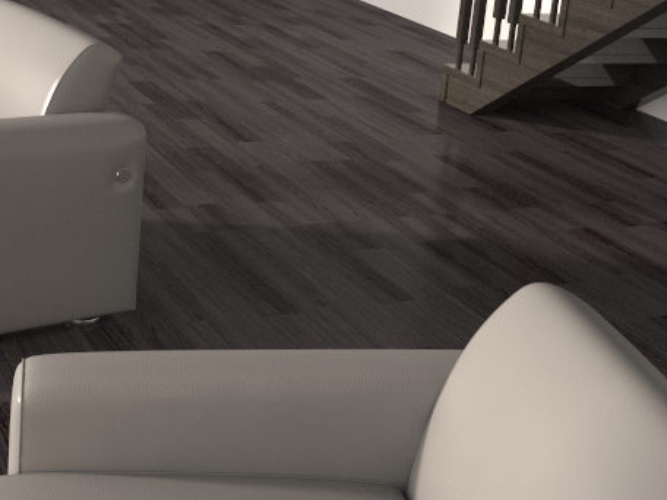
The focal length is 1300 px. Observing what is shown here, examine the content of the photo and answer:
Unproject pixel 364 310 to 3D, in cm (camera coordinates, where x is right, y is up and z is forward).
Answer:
(9, -17, 362)

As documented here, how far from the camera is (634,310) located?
3813mm

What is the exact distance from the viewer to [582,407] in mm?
1624

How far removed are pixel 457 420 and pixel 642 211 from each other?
121 inches

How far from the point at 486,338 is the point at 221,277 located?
1929mm

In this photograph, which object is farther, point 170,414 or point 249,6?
point 249,6

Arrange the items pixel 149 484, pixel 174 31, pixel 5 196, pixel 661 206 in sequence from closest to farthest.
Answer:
pixel 149 484
pixel 5 196
pixel 661 206
pixel 174 31

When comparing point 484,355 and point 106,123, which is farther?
point 106,123

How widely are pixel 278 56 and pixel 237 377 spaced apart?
4978 mm

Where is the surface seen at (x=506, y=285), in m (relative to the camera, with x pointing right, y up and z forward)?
(0.52, -0.11, 3.91)

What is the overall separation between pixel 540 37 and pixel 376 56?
1727mm

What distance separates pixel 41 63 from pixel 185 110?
87.9 inches

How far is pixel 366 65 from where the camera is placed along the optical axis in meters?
6.76

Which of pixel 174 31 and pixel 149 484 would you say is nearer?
pixel 149 484

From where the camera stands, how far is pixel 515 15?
18.3 feet

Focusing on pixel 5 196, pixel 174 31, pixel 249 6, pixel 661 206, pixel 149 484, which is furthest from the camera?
pixel 249 6

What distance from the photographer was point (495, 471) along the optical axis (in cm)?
172

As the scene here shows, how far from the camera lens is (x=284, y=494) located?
190cm

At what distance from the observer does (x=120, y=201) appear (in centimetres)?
324

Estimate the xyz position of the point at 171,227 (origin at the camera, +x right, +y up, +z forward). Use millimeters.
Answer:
(-509, 73, 4109)

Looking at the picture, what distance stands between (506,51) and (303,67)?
4.24 ft

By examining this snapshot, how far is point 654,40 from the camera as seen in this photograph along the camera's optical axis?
19.2 ft

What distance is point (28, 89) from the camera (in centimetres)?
328
